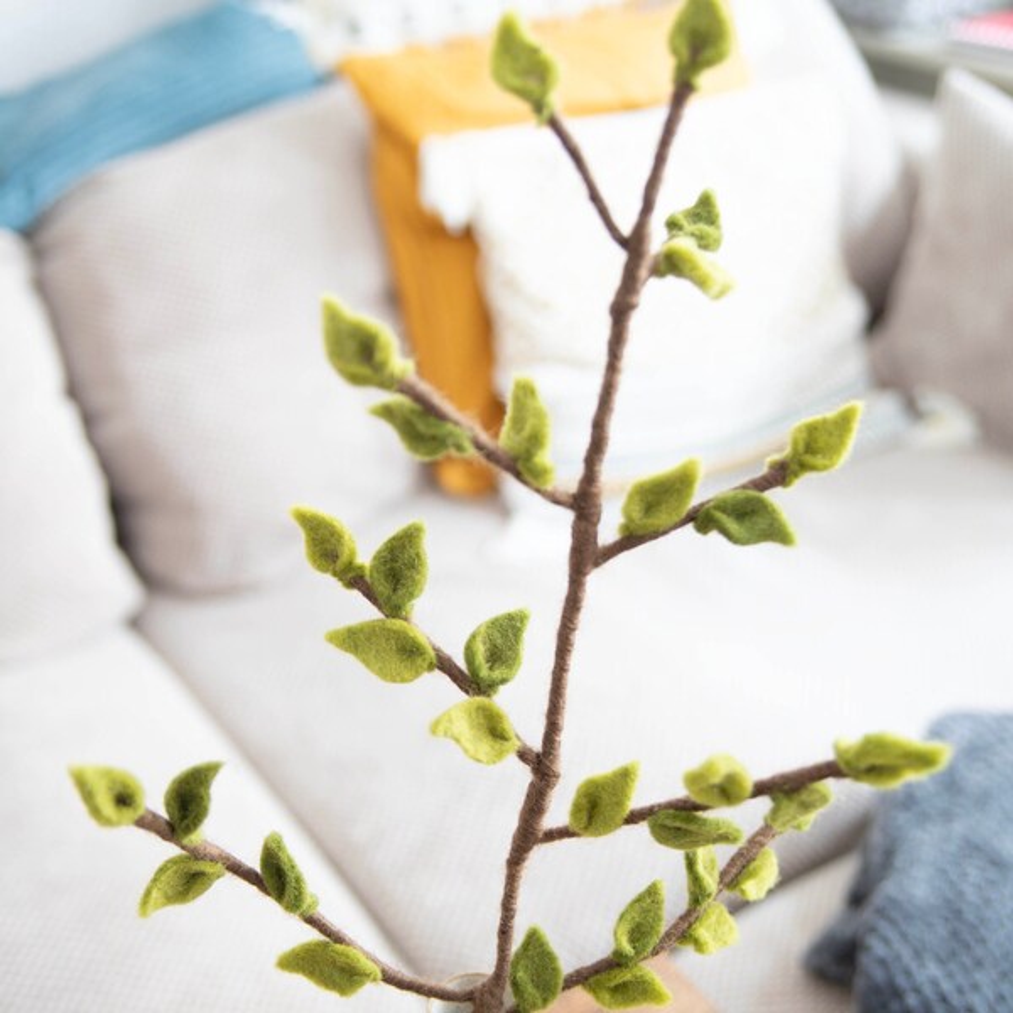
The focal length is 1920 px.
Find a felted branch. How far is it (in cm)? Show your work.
Pixel: (313, 920)
Opposite edges: (140, 816), (465, 1002)
Span in the image = sqrt((465 - 140)^2 + (1002 - 816)^2) = 374 px
Actual span ≈ 15.8 cm
Depth = focal length * actual span / span in the image = 1920 * 15.8 / 374 = 81.1 cm
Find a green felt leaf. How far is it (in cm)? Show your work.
Pixel: (890, 758)
Opposite edges: (838, 758), (949, 758)
Span in the image = 949 - 838 = 111 px
Actual span ≈ 4.3 cm
Depth = focal length * actual span / span in the image = 1920 * 4.3 / 111 = 74.4 cm
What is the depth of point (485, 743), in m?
0.781
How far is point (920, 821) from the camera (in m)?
1.133
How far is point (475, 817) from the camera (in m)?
1.231
